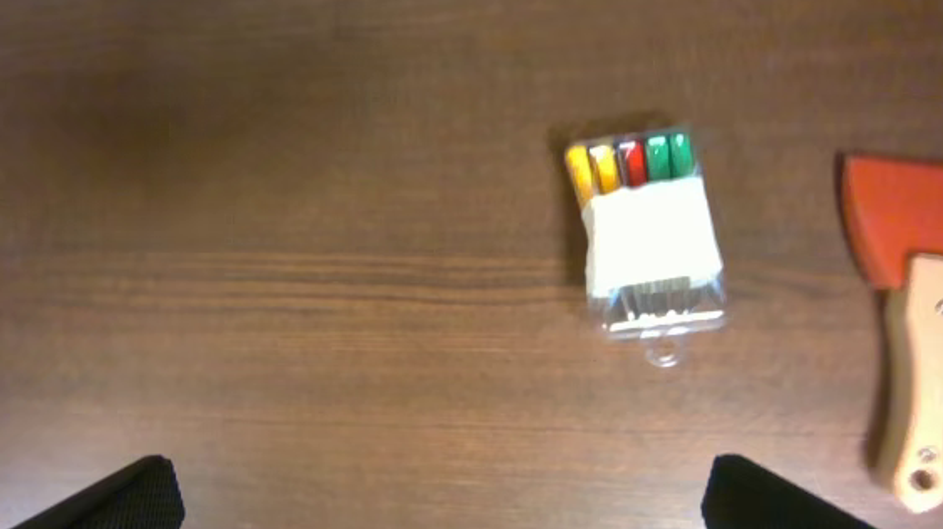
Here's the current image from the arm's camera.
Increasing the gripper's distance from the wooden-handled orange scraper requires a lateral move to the left.
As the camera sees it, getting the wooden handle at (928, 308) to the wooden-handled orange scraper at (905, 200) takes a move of 0.0 inches to the left, 2.3 inches up and 0.5 inches forward.
